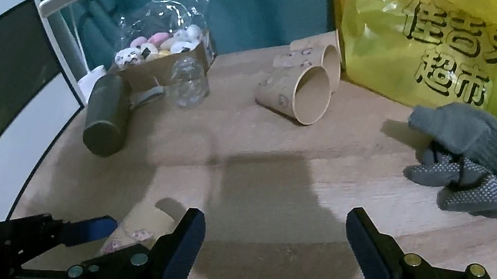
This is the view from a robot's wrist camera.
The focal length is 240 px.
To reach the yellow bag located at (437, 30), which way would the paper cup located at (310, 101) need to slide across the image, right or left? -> right
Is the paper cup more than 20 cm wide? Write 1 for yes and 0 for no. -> 0
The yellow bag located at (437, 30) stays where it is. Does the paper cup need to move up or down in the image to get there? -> up
